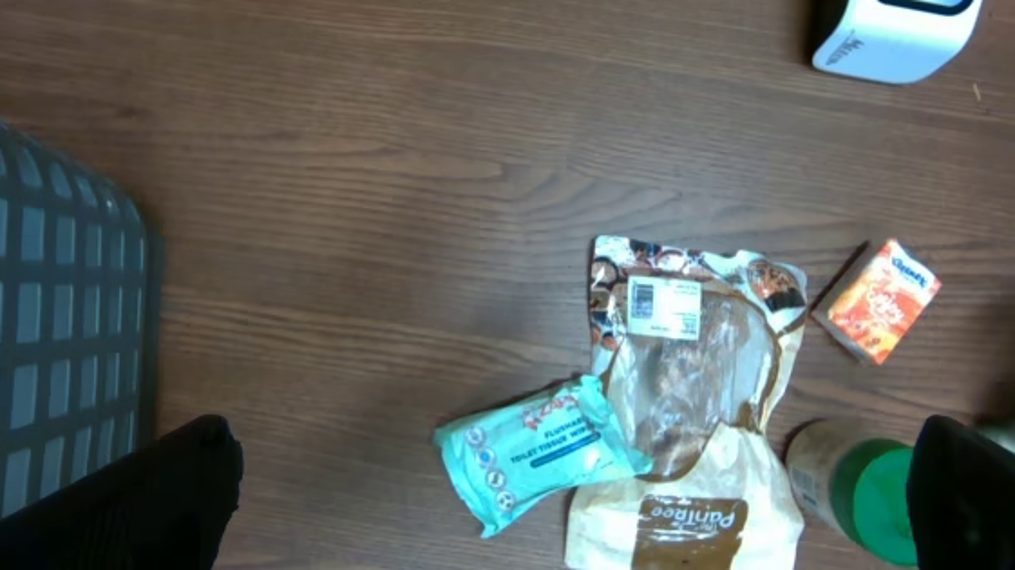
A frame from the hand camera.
Q: teleop here, will the small orange box fit between the pads at 10 cm open?
A: Yes
Q: Which is farther out, the teal packet or the grey grid basket?
A: The teal packet
Q: How long is the small orange box please? I need it in cm. No need to be exact.
A: About 8 cm
